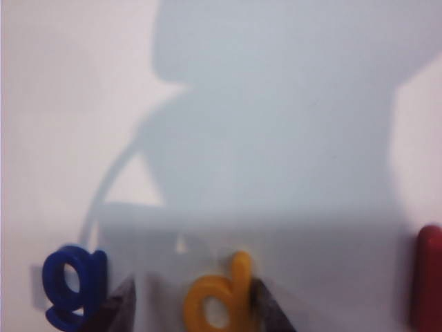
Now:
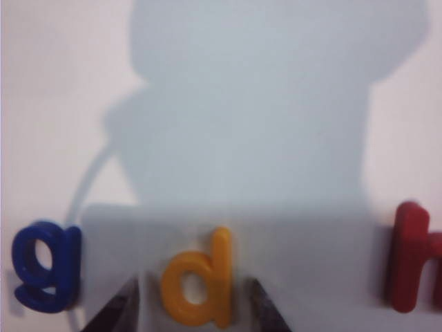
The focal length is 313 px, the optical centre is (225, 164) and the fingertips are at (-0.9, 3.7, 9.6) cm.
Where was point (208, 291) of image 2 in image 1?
[229, 315]
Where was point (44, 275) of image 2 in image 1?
[72, 297]
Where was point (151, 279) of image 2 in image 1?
[174, 300]
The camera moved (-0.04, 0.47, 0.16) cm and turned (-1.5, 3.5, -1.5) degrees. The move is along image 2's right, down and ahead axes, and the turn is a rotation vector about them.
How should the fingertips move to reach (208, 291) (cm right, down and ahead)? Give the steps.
Match in image 1: (229, 315)
Lens distortion: small
Without the rotation = (229, 315) rotated by (1.5, -3.5, 1.5) degrees = (206, 305)
Parallax in y = 305 - 291 = 14 px
Pixels from centre = 305 - 164 = 141 px
Depth = (focal length × move down - pixels from centre × move ahead) / parallax = (313 × 0.47 - 141 × 0.16) / 14 = (147.11 - 22.56) / 14 = 124.55 / 14 = 8.9 cm
Right of the camera = (x - centre x) × depth / focal length = (208 - 225) × 8.9 / 313 = -0.5 cm
Down from the camera = (y - centre y) × depth / focal length = (291 - 164) × 8.9 / 313 = 3.6 cm
From the fingertips = (right, down, depth) - fingertips = (-0.5, 3.6, 8.9) - (-0.9, 3.7, 9.6) = (0.4, -0.1, -0.7) cm
If I closed now, would that point be between the fingertips? yes
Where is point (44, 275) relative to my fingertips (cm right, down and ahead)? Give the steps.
Match in image 1: (72, 297)
Lens distortion: small
Without the rotation = (72, 297) rotated by (1.5, -3.5, 1.5) degrees = (46, 287)
Parallax in y = 287 - 275 = 12 px
Pixels from centre = 287 - 164 = 123 px
Depth = (focal length × move down - pixels from centre × move ahead) / parallax = (313 × 0.47 - 123 × 0.16) / 12 = (147.11 - 19.68) / 12 = 127.43 / 12 = 10.6 cm
Right of the camera = (x - centre x) × depth / focal length = (44 - 225) × 10.6 / 313 = -6.1 cm
Down from the camera = (y - centre y) × depth / focal length = (275 - 164) × 10.6 / 313 = 3.8 cm
From the fingertips = (right, down, depth) - fingertips = (-6.1, 3.8, 10.6) - (-0.9, 3.7, 9.6) = (-5.2, 0.1, 1.0) cm
If I closed now, would that point be between the fingertips? no
